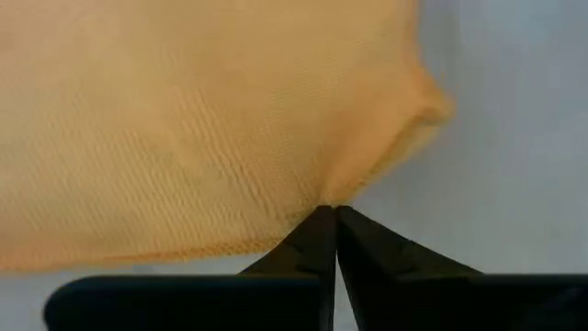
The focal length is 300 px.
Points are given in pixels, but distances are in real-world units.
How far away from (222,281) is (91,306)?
0.016 meters

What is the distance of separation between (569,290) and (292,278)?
0.031 metres

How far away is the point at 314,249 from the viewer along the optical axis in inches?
2.67

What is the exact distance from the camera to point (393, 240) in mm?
73

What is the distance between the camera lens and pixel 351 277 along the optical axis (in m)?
0.082

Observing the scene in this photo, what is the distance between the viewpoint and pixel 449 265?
0.060 metres

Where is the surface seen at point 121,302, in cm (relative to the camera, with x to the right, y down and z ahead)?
(-2.0, 1.5, 3.4)

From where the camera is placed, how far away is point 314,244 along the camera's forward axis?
0.234 feet

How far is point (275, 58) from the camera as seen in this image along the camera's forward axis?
110 mm

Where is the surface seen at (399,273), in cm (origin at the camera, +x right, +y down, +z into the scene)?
(2.0, 2.0, 5.7)

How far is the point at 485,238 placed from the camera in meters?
0.131

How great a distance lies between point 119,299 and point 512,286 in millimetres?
44

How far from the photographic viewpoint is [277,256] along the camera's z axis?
64 millimetres

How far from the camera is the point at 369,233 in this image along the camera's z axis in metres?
0.077

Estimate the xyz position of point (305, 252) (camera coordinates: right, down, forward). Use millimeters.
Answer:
(2, 19, 67)
